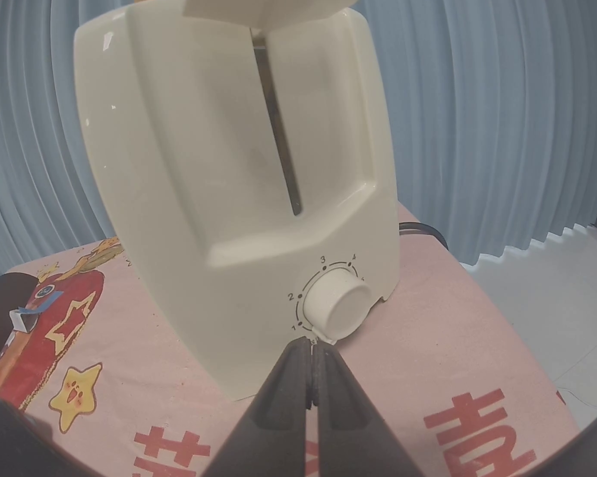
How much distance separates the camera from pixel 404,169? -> about 80.7cm
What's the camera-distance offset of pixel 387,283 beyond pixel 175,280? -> about 6.5cm
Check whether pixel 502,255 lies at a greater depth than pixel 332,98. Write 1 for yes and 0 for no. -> 1
